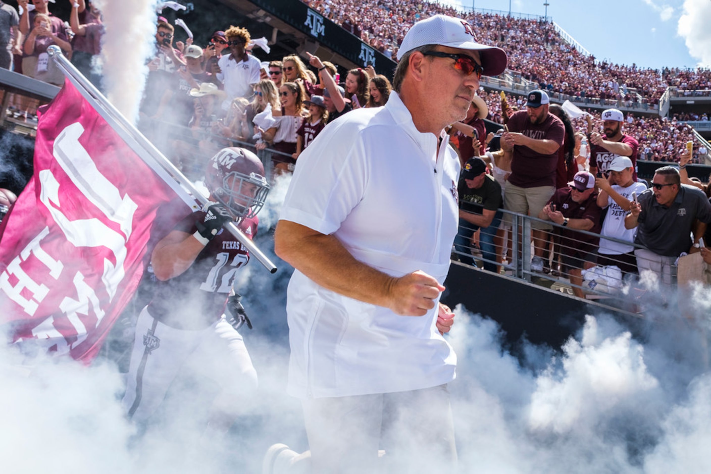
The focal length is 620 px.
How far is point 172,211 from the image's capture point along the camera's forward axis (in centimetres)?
367

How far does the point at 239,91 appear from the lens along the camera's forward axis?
28.2 feet

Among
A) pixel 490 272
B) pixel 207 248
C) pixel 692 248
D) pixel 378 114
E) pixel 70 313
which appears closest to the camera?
pixel 378 114

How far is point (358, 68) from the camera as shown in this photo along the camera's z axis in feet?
24.7

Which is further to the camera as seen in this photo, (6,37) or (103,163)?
(6,37)

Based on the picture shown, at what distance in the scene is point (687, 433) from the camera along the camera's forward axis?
17.1 ft

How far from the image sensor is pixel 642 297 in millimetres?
6133

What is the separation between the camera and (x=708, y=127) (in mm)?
40938

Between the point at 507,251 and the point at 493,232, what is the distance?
16.0 inches

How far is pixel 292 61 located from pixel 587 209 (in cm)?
407

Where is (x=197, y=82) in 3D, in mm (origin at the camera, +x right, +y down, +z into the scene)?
(-2122, -2068, 8367)

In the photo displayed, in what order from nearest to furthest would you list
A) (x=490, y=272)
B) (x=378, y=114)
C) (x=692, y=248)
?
(x=378, y=114), (x=692, y=248), (x=490, y=272)

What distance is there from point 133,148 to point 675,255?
507cm

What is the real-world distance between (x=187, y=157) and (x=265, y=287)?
231cm

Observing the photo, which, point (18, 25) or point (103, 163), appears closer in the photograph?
point (103, 163)

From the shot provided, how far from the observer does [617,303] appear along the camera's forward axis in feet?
20.9

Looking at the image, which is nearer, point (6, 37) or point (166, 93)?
point (6, 37)

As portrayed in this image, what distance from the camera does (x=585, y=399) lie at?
5.88 metres

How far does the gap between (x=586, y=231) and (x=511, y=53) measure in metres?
38.5

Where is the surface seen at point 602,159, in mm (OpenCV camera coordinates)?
(2827, -884, 7145)

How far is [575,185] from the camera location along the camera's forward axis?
656cm

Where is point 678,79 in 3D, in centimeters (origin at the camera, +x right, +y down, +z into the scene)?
(2357, -1148, 4547)

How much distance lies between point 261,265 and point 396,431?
4.50 m
